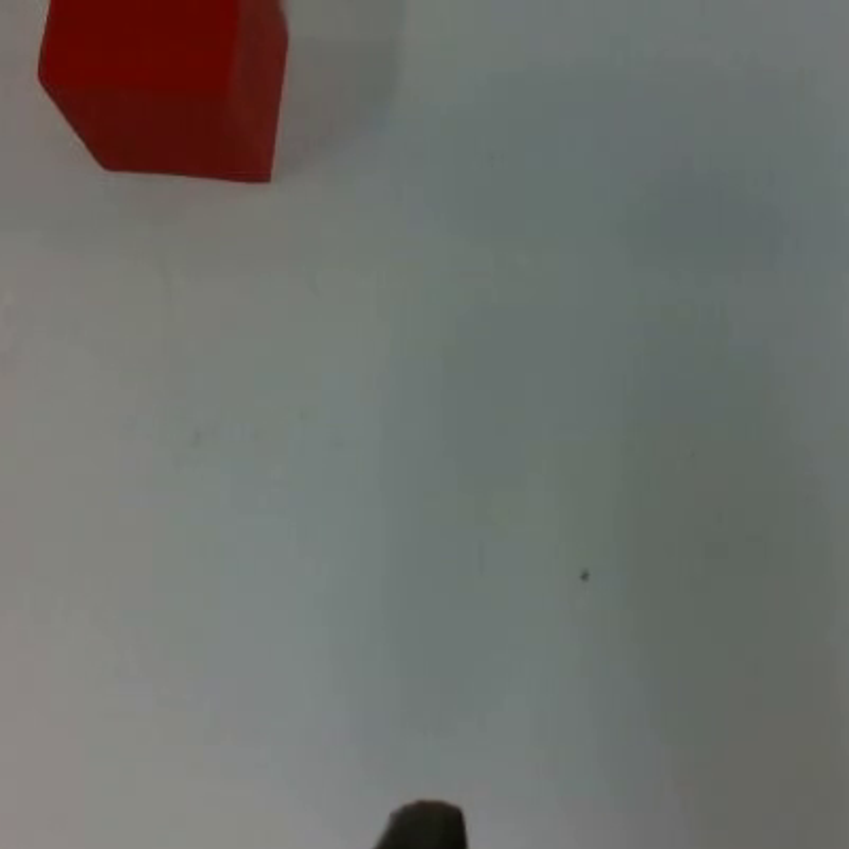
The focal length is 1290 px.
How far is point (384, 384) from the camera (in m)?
0.358
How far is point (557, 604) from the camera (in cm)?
34.5
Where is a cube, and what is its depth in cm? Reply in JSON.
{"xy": [166, 81], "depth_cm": 32.0}
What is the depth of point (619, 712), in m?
0.339
